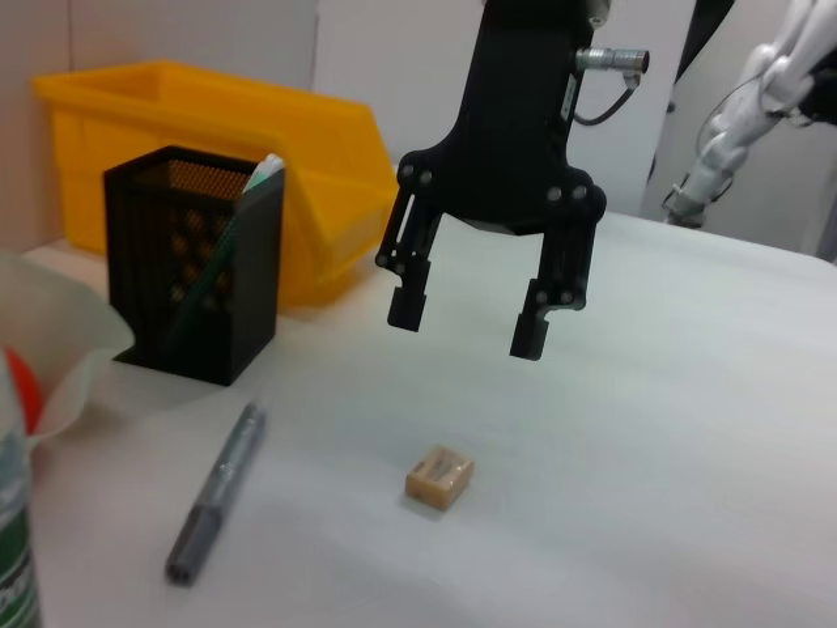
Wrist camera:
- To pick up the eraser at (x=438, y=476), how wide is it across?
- About 25 millimetres.
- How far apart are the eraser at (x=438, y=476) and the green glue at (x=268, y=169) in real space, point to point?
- About 194 millimetres.
